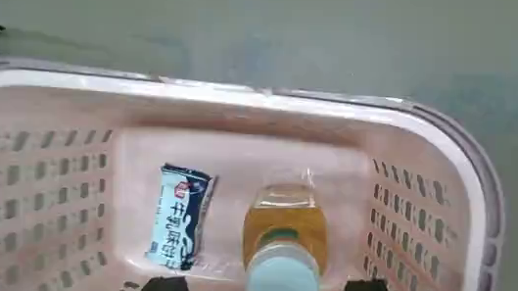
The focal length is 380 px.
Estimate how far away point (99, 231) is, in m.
0.336
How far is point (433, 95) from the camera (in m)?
0.346
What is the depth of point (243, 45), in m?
0.340
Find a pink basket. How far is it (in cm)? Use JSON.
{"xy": [461, 157], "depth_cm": 17.9}
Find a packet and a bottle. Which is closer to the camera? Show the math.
Packet: at (177, 228), depth ≈ 33.4 cm
Bottle: at (282, 236), depth ≈ 22.4 cm
Depths: 22.4 < 33.4
Closer: bottle
